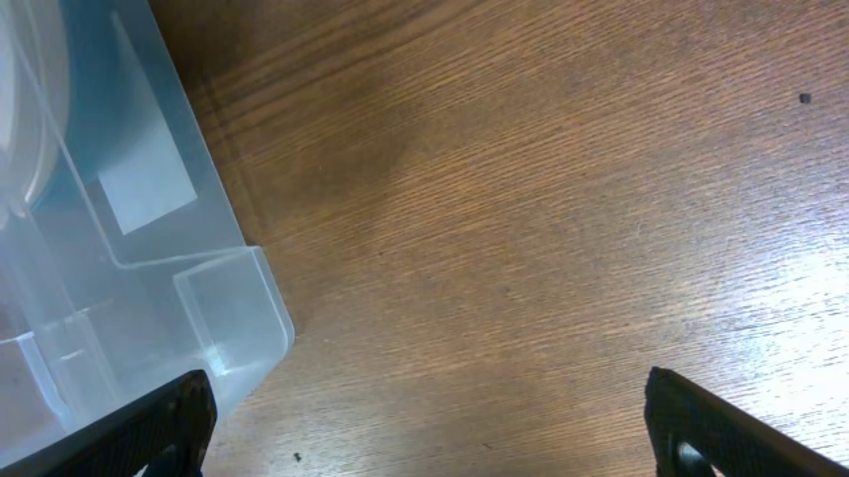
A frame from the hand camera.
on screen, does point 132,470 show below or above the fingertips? below
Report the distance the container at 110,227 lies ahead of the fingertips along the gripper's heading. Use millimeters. 203 mm
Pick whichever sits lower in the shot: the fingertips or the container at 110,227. the fingertips
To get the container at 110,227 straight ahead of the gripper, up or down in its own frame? down
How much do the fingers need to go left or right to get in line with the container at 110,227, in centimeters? 22.0 cm to the left
